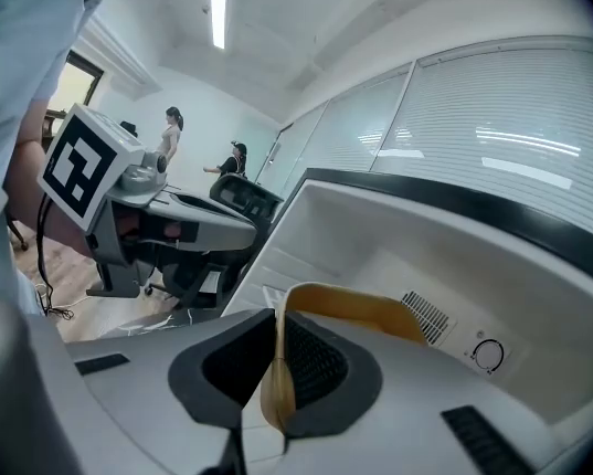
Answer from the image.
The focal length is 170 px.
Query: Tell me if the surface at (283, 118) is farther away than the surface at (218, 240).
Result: Yes.
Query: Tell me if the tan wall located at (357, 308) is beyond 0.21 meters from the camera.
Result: No.
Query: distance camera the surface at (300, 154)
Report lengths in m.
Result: ~1.780 meters.
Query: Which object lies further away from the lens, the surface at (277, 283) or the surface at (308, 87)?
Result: The surface at (308, 87).
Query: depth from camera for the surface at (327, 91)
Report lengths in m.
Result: ~1.679 meters.
